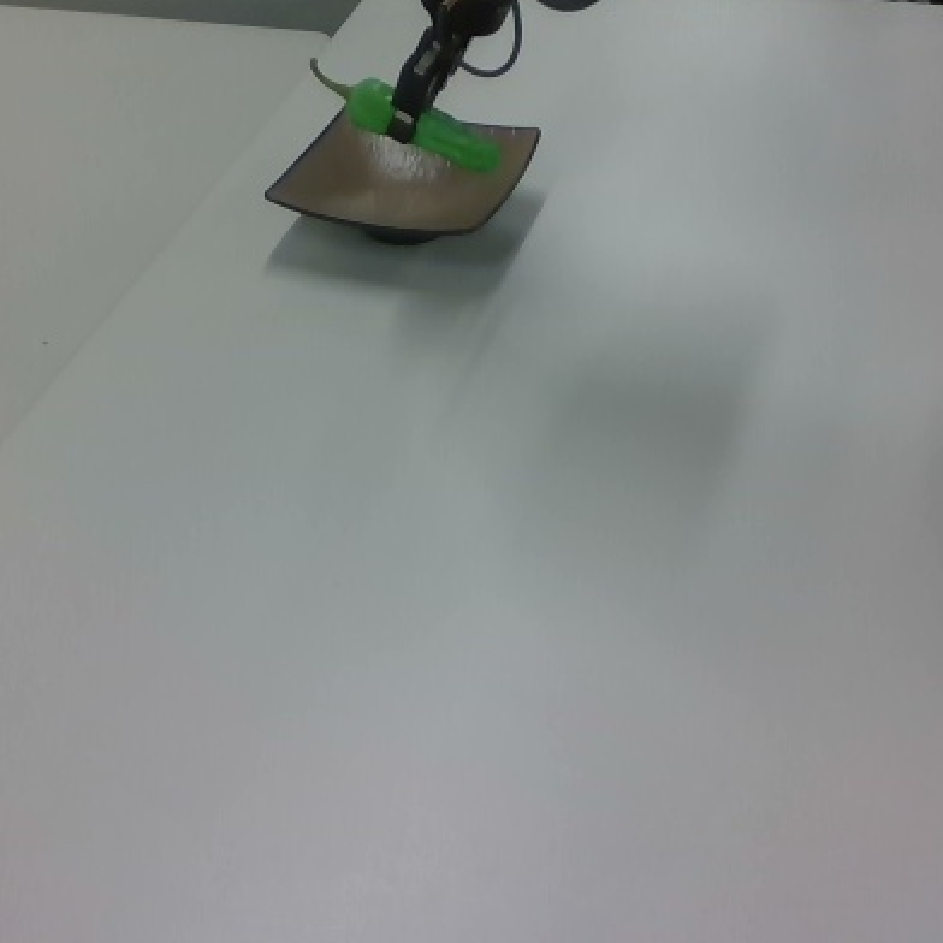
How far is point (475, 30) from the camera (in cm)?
119.2
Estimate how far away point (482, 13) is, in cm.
118.0
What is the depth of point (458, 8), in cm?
117.9
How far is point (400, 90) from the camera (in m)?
1.224
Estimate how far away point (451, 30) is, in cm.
119.3
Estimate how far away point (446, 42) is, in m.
1.200
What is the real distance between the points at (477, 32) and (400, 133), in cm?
12.4
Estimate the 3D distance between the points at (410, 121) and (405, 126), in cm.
0.7
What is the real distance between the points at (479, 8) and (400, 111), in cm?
12.7
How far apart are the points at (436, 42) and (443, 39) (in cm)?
0.8
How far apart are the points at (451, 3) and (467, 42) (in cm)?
6.9
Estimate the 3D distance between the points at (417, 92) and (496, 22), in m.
0.085
